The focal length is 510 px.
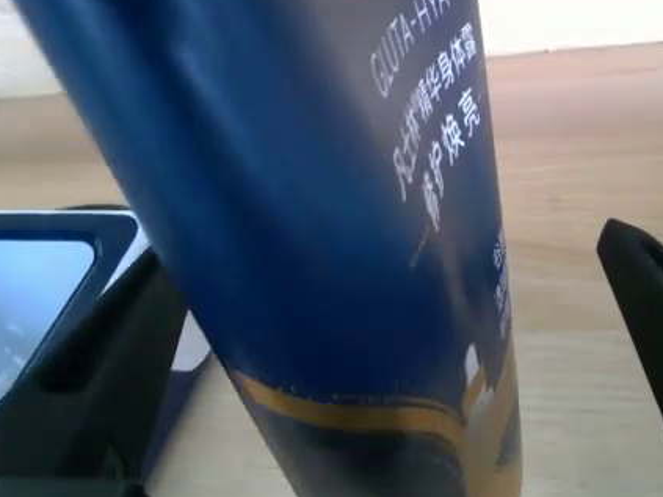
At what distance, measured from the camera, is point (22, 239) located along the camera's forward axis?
18.7 cm

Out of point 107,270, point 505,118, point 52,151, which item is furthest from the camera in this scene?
point 52,151

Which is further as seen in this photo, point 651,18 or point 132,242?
point 651,18

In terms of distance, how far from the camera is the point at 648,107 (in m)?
0.282

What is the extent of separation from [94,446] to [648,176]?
262 mm

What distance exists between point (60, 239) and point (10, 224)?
25 millimetres

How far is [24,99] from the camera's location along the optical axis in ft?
1.618

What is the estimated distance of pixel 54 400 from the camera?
0.243 feet

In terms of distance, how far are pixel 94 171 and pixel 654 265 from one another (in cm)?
36.1

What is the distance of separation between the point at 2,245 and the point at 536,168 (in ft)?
0.784

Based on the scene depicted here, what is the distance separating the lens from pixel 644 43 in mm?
339

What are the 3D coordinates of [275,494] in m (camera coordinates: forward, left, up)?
(0.162, 0.018, -0.079)

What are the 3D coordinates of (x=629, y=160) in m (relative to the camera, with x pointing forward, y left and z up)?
(0.253, -0.154, 0.045)

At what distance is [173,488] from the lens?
0.171m

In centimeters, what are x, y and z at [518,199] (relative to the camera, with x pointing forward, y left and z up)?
(24.7, -9.3, 2.4)

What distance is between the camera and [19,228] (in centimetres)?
19.0

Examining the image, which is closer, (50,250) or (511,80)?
(50,250)

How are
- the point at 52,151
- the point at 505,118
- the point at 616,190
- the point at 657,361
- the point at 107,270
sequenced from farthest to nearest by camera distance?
the point at 52,151 → the point at 505,118 → the point at 616,190 → the point at 107,270 → the point at 657,361

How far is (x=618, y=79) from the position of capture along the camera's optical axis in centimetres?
30.9

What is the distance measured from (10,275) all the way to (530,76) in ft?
1.010

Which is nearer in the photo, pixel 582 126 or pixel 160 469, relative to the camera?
pixel 160 469

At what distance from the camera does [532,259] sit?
21.5 centimetres

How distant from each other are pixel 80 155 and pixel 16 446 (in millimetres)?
367
